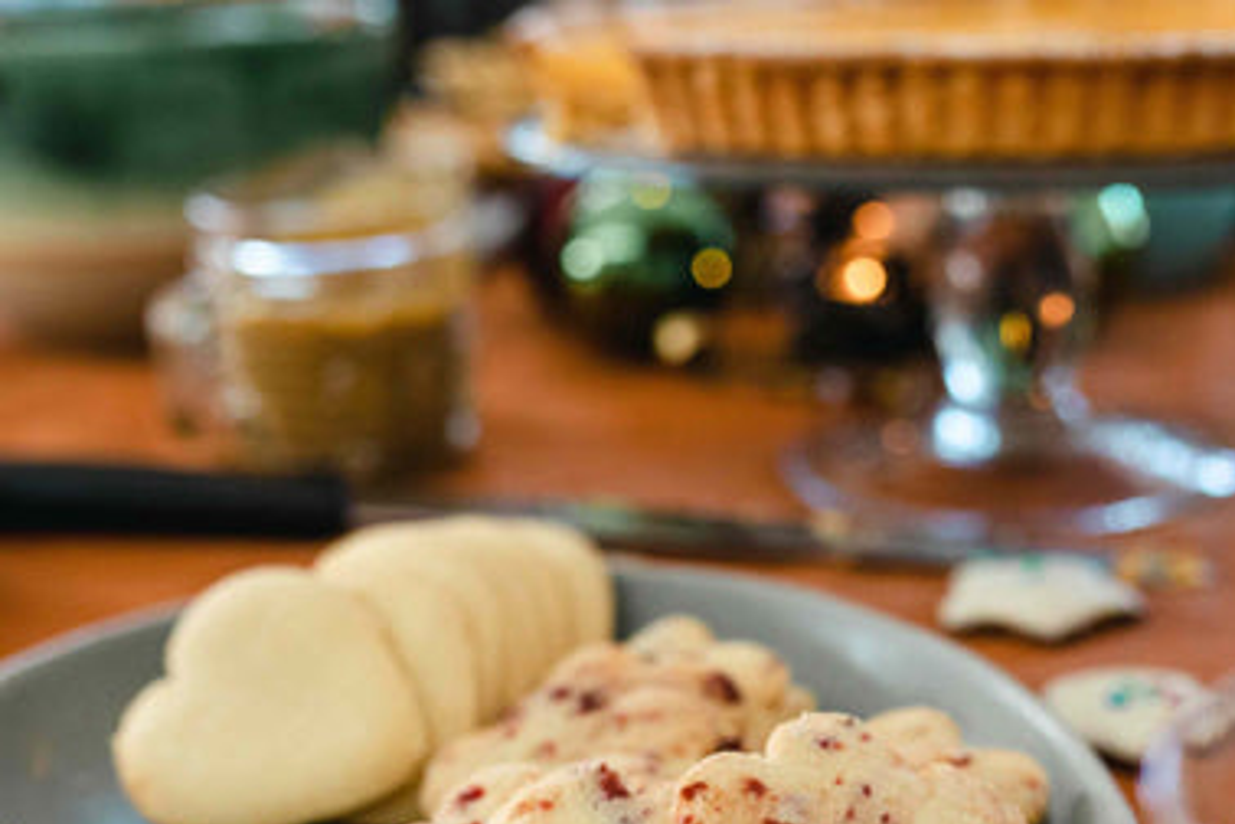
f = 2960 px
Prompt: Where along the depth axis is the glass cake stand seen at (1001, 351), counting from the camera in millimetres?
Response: 820 millimeters

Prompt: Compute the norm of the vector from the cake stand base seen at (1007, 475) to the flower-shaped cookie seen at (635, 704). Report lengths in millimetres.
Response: 264 millimeters

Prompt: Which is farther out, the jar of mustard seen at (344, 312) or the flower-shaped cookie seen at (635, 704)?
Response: the jar of mustard

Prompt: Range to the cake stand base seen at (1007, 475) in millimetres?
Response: 826 millimeters

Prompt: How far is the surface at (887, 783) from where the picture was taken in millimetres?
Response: 539 millimeters

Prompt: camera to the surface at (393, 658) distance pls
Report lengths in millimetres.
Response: 619 millimeters

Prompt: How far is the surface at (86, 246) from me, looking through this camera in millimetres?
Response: 938 millimeters

